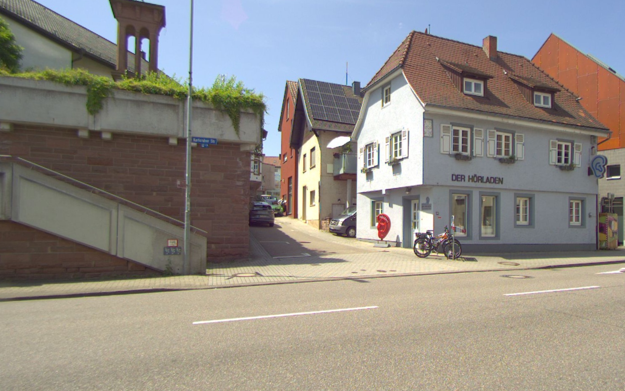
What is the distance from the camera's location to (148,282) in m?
9.81

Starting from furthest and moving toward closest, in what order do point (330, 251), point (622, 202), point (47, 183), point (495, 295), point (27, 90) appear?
point (622, 202), point (330, 251), point (27, 90), point (47, 183), point (495, 295)

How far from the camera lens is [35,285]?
9431mm

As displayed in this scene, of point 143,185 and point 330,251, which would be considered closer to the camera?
point 143,185

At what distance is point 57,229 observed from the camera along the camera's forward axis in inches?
409

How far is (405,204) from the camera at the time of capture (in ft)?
61.6

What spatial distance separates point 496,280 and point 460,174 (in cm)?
802

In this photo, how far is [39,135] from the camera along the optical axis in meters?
12.9

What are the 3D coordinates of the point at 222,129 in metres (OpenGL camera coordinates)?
(-2.99, 2.12, -14.24)

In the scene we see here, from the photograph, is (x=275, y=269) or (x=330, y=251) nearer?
(x=275, y=269)

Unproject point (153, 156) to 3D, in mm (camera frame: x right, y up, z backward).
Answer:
(-5136, 1202, -13884)

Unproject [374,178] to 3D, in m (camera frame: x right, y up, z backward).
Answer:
(3.08, 0.81, -20.44)

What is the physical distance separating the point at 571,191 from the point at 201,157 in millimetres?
17211

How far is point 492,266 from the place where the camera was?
13126 mm

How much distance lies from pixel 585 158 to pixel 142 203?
65.7 ft

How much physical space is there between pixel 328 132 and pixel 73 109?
1822 cm

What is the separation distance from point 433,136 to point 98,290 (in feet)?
42.8

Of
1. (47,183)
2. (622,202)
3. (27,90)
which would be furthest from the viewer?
(622,202)

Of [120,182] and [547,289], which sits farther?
[120,182]

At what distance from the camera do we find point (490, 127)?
58.2 ft

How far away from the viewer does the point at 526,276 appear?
10546 mm

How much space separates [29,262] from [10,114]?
4537 mm

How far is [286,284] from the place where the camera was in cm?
969
